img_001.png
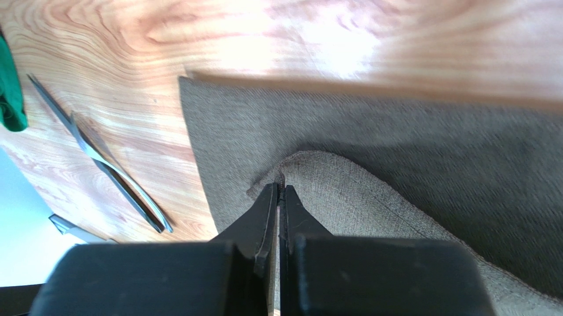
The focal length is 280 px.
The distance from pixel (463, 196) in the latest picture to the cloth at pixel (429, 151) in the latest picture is 2.7 cm.
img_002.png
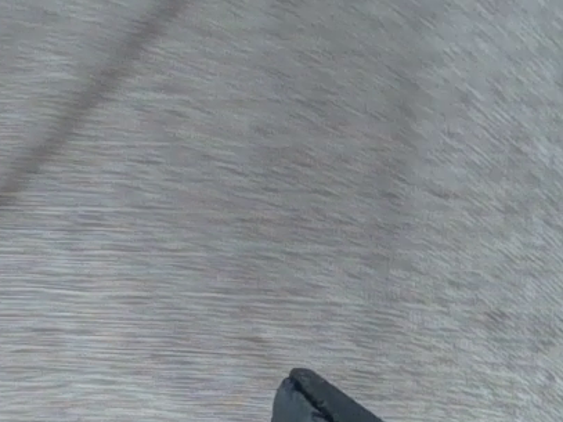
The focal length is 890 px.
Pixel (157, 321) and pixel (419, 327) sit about 6.0 cm from each other.
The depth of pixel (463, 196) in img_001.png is 12.8 cm.
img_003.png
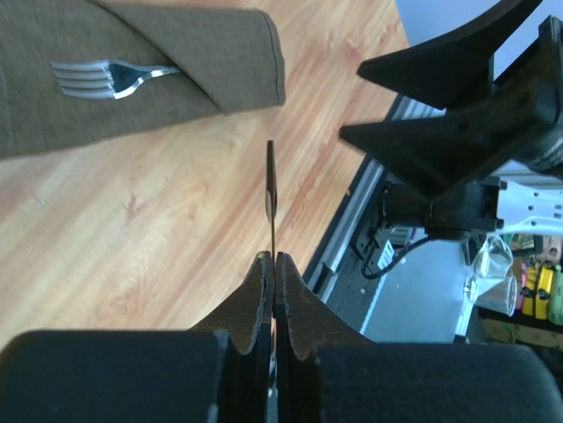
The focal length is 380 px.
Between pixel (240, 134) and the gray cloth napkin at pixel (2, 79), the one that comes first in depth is the gray cloth napkin at pixel (2, 79).
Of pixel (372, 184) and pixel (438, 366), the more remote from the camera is pixel (372, 184).
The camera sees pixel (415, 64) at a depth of 27.9 cm.
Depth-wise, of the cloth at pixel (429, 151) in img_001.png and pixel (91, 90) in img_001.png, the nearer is the cloth at pixel (429, 151) in img_001.png.
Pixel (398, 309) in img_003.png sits 62.0 cm from the camera.
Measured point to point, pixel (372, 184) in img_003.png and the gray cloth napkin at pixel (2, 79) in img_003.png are 43.6 cm apart.
